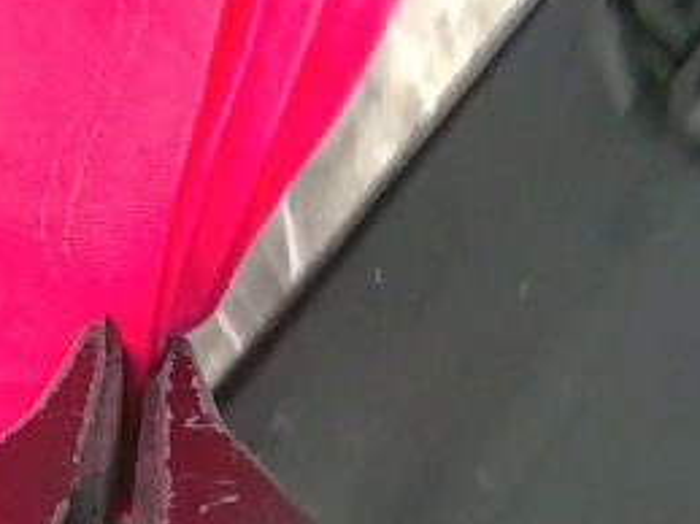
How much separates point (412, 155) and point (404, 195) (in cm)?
1.0

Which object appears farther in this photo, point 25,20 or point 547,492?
point 547,492

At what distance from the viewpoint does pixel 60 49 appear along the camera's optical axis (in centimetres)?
20.9

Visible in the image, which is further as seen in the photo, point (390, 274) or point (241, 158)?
point (390, 274)

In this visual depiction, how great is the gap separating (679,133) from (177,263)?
17.1cm

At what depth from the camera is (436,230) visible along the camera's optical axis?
0.256 metres

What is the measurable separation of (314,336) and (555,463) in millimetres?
66

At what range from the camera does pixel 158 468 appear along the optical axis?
0.310 ft

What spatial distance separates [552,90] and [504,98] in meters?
0.013

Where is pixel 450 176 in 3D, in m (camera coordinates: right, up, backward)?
(0.023, 0.020, -0.258)

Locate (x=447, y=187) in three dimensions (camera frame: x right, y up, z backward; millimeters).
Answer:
(22, 18, -258)

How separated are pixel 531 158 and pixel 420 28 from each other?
0.041 m

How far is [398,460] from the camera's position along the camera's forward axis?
0.809 ft

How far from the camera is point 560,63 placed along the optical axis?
272 mm

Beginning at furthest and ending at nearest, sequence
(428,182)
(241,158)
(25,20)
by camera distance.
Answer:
(428,182) → (25,20) → (241,158)

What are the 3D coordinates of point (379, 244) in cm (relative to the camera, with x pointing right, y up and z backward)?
(0.6, 0.4, -25.1)

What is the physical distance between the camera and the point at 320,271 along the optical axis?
24.5 centimetres

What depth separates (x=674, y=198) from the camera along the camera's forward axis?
0.278 metres

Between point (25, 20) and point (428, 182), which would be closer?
point (25, 20)

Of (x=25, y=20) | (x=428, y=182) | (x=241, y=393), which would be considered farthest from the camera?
(x=428, y=182)

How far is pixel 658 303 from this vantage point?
0.898 ft

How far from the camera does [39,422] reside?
0.103 m

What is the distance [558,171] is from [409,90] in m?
0.042
